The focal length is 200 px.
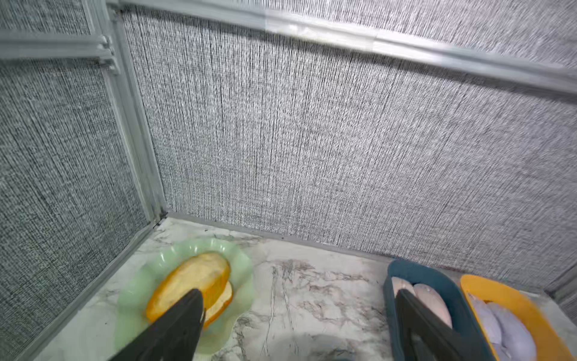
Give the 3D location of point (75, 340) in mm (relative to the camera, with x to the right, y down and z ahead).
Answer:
(-364, 243, 335)

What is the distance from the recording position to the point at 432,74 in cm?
38.2

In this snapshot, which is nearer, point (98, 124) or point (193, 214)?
point (98, 124)

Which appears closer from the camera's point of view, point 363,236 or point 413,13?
point 413,13

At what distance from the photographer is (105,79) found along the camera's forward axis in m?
0.410

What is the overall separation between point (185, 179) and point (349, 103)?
46.9 cm

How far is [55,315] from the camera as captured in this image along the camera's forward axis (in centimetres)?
39.7

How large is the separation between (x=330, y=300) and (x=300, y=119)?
38.1 centimetres

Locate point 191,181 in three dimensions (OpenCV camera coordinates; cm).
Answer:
(-28.9, -0.5, 56.9)

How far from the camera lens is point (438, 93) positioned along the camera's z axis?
396 mm

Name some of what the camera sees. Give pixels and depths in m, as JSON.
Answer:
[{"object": "yellow box", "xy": [505, 295], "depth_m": 0.464}]

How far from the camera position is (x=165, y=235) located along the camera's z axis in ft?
1.706

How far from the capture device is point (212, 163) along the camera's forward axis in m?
0.534

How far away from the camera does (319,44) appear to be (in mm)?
378

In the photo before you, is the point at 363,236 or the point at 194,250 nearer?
the point at 194,250

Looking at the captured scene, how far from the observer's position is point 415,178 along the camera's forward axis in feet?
1.597

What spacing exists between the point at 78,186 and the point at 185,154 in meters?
0.207

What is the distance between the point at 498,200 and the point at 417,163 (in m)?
0.223
